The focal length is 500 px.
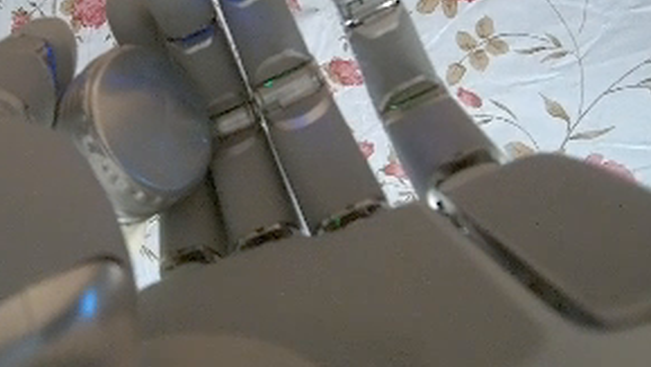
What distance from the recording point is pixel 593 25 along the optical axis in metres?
0.55

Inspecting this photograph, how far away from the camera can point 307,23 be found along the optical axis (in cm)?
56.7

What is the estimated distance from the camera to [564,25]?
548mm

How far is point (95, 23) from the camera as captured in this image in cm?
59.2

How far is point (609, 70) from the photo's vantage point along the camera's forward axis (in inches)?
22.00

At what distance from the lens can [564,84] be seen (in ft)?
1.86

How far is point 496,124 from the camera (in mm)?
587

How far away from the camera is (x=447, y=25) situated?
0.56 metres
